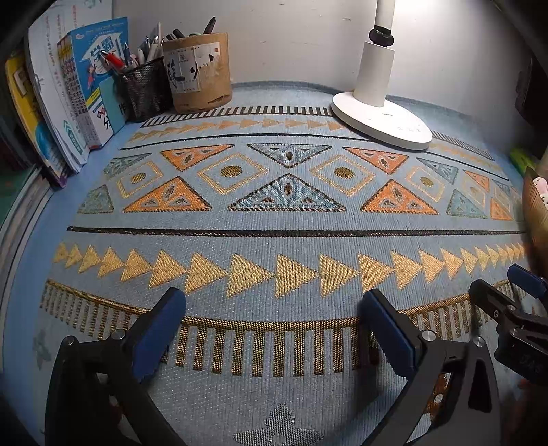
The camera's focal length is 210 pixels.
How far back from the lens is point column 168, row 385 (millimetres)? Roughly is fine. 81
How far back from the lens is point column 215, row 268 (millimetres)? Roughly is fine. 125
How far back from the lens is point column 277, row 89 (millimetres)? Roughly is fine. 302
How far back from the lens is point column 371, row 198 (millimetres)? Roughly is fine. 159
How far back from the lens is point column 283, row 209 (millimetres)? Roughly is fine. 152
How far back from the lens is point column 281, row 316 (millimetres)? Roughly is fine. 108
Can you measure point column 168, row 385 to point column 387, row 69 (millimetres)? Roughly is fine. 398
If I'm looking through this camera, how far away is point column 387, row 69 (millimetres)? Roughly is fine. 199
